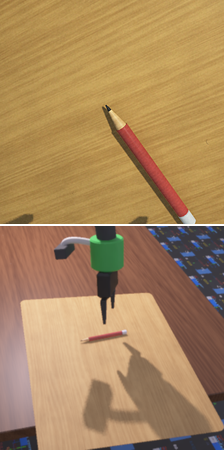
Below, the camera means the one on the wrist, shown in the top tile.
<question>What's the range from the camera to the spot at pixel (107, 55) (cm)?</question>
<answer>About 20.9 cm</answer>
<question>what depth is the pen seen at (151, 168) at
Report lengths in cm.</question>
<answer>About 21.7 cm</answer>
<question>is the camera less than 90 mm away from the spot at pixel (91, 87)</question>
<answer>No</answer>
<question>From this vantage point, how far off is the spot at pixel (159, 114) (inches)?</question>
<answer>About 8.5 in</answer>
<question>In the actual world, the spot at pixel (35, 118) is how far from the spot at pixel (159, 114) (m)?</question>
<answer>About 0.103 m</answer>
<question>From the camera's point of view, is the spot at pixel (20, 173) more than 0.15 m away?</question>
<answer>Yes</answer>
